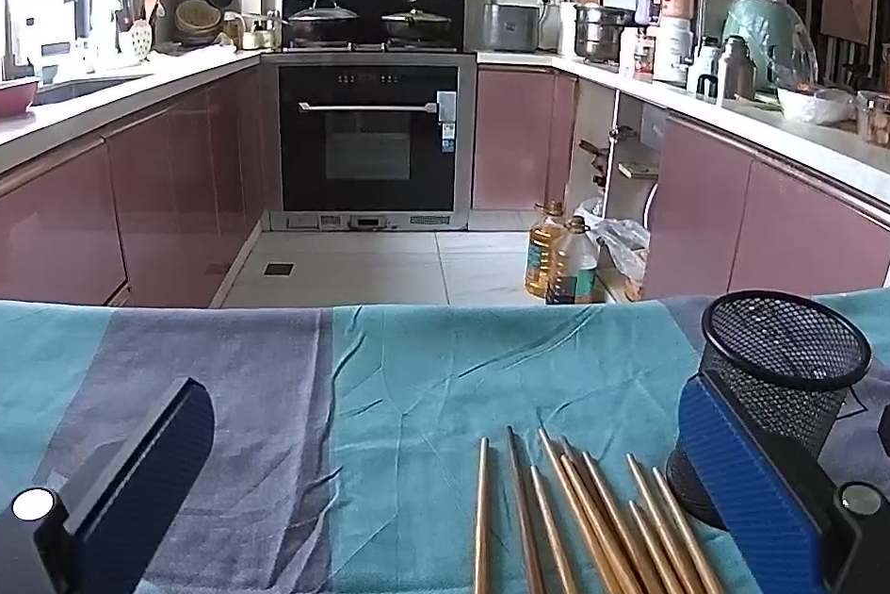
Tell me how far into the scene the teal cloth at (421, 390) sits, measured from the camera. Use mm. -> 353 millimeters
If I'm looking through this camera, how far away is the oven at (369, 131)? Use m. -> 2.46 meters
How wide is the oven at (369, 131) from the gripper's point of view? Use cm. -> 87 centimeters
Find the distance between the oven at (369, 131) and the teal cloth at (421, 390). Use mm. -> 2183 millimeters
